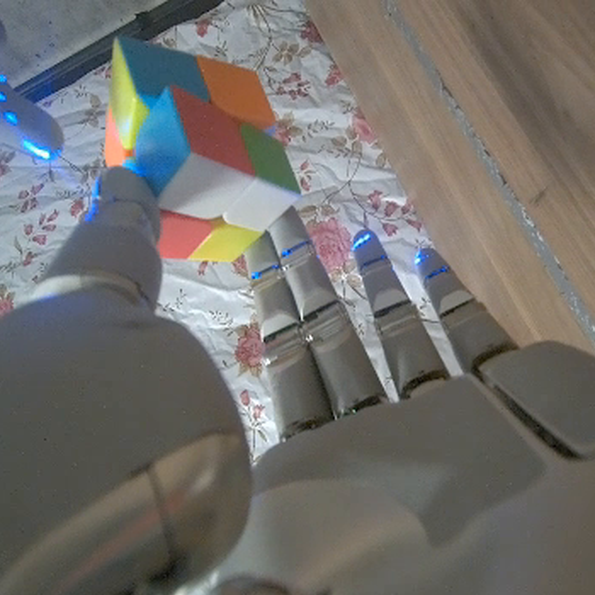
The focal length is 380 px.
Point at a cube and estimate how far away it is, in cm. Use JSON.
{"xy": [150, 67], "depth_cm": 12.3}
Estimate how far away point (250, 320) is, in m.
0.569
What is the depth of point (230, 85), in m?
0.140
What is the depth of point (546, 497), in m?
0.053
